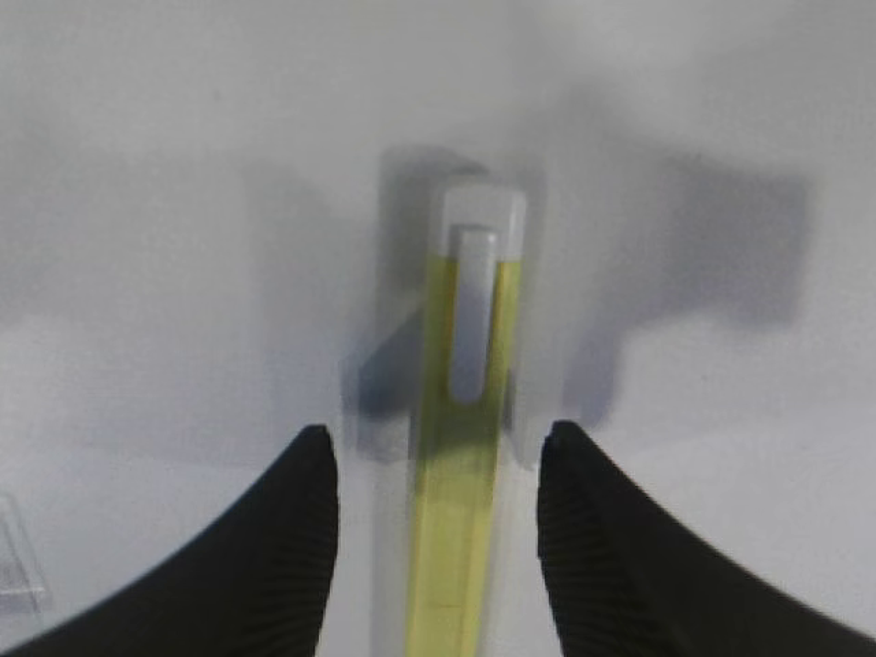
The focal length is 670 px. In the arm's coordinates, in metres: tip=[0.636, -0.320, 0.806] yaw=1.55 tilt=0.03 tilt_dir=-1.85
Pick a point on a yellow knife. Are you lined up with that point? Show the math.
Yellow knife: pixel (459, 467)
Where the gripper would land: (434, 440)
Offset right in the image: about 0.005 m
Offset up in the image: about -0.006 m
Image right, in the arm's axes = (cos(yaw), sin(yaw)) = (cos(1.55), sin(1.55)) = (0.021, 1.000)
Image up, in the arm's axes = (-sin(yaw), cos(yaw)) = (-1.000, 0.021)
Move = offset right * image right + offset up * image up = 0.005 * (0.021, 1.000) + (-0.006) * (-1.000, 0.021) = (0.006, 0.005) m
New position = tip + move = (0.636, -0.320) + (0.006, 0.005) = (0.642, -0.315) m
Distance to move = sqrt(0.006^2 + 0.005^2) = 0.008 m
Lined up (within 0.02 m)? 0.008 < 0.02, so yes
